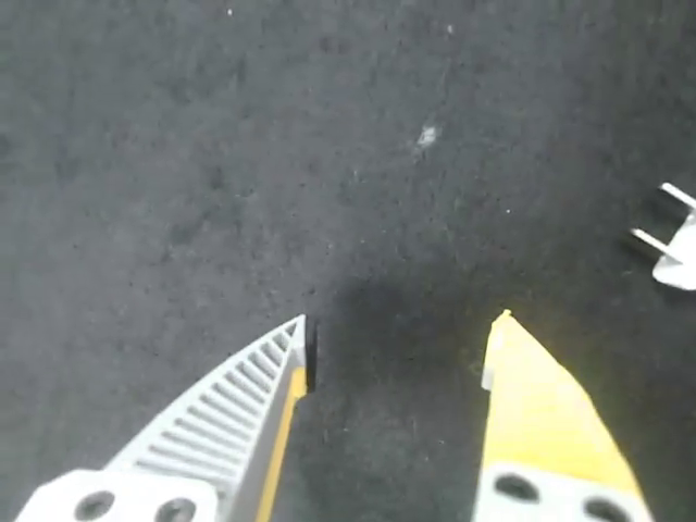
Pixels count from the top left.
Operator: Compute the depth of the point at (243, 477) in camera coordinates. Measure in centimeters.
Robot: 7.9 cm from the camera.
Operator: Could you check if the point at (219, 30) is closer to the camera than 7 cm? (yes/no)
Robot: No.
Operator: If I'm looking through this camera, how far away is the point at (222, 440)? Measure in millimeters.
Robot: Close to 86 mm.
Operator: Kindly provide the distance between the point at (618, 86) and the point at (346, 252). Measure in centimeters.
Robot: Close to 8.1 cm.
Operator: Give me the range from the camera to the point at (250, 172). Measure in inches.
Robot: It's 5.3 in away.
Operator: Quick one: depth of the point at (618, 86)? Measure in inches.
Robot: Looks like 4.9 in.
